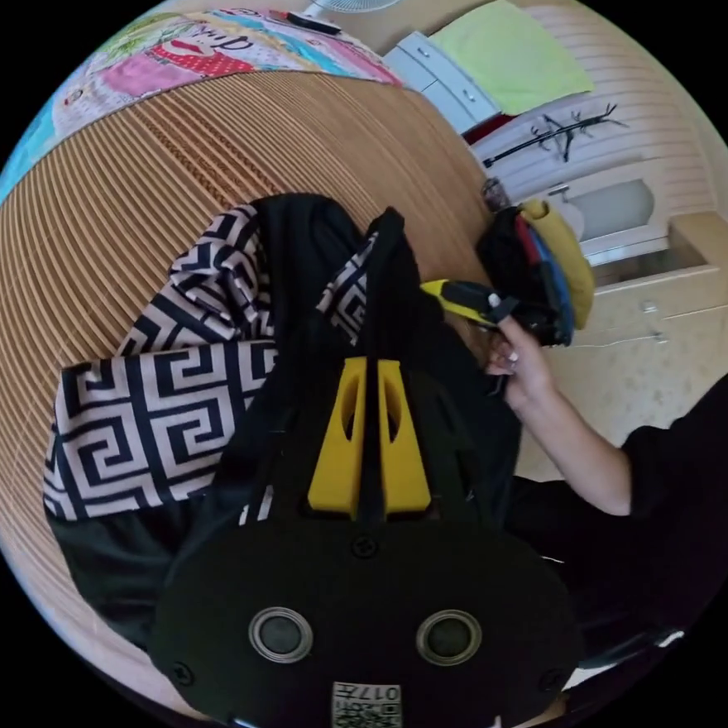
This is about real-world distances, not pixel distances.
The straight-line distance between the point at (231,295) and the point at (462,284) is 0.234 m.
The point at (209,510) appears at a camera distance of 0.112 m.
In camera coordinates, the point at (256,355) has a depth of 0.141 m.
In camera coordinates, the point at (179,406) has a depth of 0.108 m.
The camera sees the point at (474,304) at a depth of 0.245 m.
